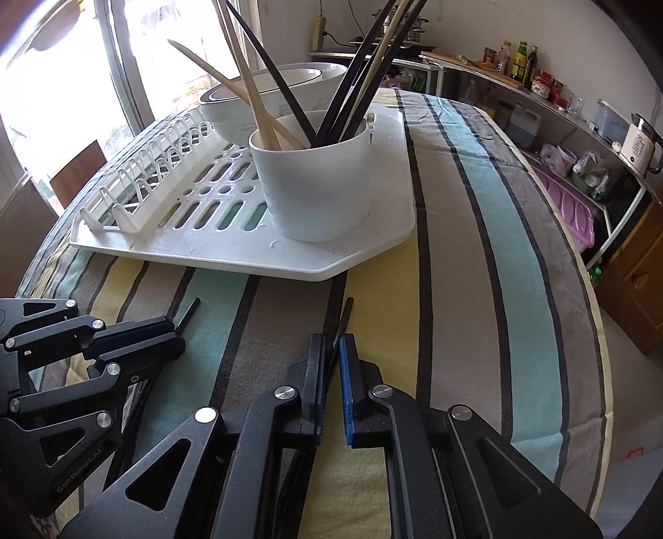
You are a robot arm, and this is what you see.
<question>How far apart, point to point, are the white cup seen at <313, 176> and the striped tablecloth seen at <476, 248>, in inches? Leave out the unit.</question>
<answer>5.0</answer>
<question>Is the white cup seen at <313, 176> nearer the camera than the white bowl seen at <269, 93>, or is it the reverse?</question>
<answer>white cup</answer>
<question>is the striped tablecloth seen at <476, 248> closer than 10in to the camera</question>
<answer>Yes</answer>
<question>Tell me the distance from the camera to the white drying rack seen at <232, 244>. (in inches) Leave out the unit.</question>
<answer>6.2</answer>
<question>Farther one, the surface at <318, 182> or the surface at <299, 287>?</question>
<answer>surface at <299, 287></answer>
